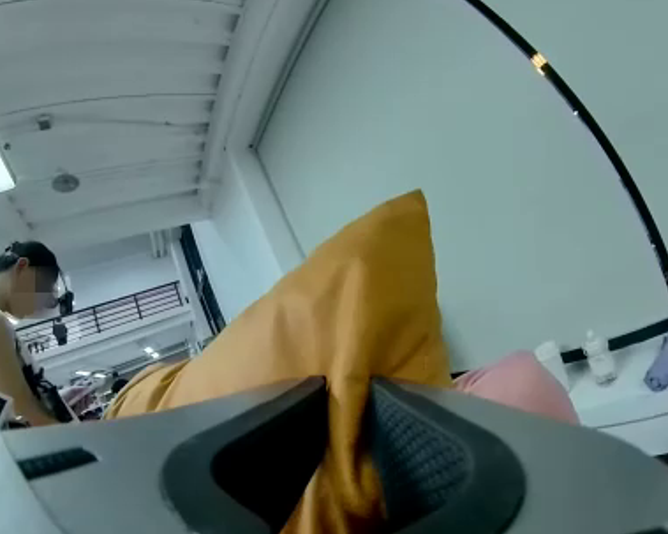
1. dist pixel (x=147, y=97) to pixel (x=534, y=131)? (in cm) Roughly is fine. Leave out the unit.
230
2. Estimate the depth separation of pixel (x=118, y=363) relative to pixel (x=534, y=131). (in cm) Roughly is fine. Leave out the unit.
506
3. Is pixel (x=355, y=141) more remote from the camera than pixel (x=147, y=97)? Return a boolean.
false
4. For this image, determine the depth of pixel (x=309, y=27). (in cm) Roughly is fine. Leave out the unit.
120
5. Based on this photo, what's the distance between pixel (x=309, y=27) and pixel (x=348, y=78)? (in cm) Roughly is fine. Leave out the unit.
50
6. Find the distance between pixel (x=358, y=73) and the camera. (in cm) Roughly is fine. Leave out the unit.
109
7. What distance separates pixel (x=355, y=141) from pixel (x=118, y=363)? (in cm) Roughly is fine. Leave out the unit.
793
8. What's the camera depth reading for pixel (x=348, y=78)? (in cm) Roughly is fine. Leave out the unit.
115
